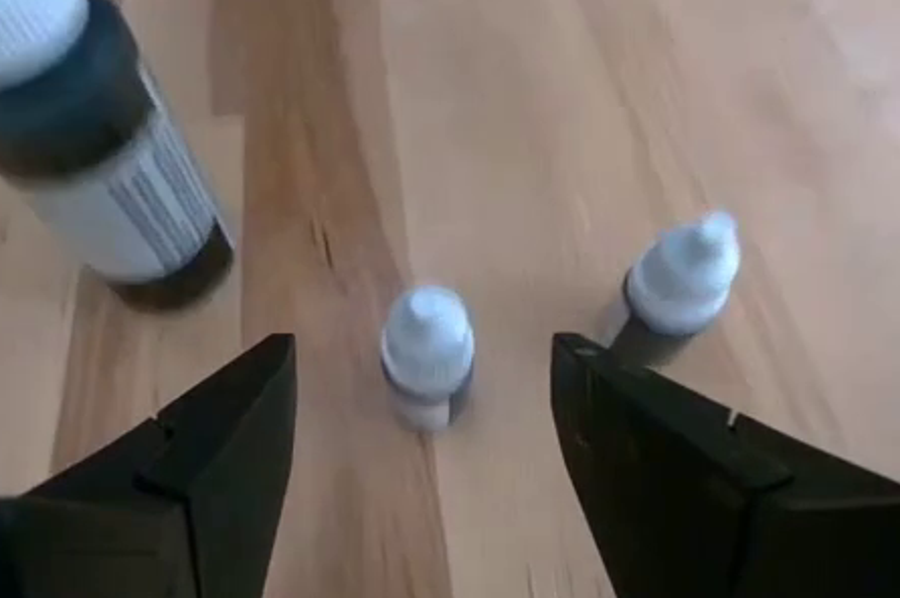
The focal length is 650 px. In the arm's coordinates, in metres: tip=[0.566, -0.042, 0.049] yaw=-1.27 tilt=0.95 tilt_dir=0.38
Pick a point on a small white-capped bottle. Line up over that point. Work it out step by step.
Small white-capped bottle: at (427, 336)
Where the gripper would land: (432, 372)
Offset right in the picture: about 0.000 m
Offset up in the picture: about 0.003 m
Picture right, in the arm's axes = (cos(yaw), sin(yaw)) = (cos(-1.27), sin(-1.27)) = (0.296, -0.955)
Picture up, in the arm's axes = (-sin(yaw), cos(yaw)) = (0.955, 0.296)
Move = offset right * picture right + offset up * picture up = 0.000 * (0.296, -0.955) + 0.003 * (0.955, 0.296) = (0.003, 0.001) m
Goal = tip + move = (0.566, -0.042) + (0.003, 0.001) = (0.569, -0.041) m
Distance to move = sqrt(0.003^2 + 0.001^2) = 0.003 m
Lined up before the move (within 0.02 m)? 0.003 < 0.02, so yes
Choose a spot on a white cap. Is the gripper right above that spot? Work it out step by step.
White cap: at (684, 271)
Where the gripper would land: (432, 372)
Offset right in the picture: about 0.047 m
Offset up in the picture: about 0.016 m
Picture right, in the arm's axes = (cos(yaw), sin(yaw)) = (cos(-1.27), sin(-1.27)) = (0.296, -0.955)
Picture up, in the arm's axes = (-sin(yaw), cos(yaw)) = (0.955, 0.296)
Move = offset right * picture right + offset up * picture up = 0.047 * (0.296, -0.955) + 0.016 * (0.955, 0.296) = (0.029, -0.040) m
Goal = tip + move = (0.566, -0.042) + (0.029, -0.040) = (0.595, -0.082) m
Distance to move = sqrt(0.029^2 + (-0.040)^2) = 0.049 m
Lined up (within 0.02 m)? 0.049 >= 0.02, so no
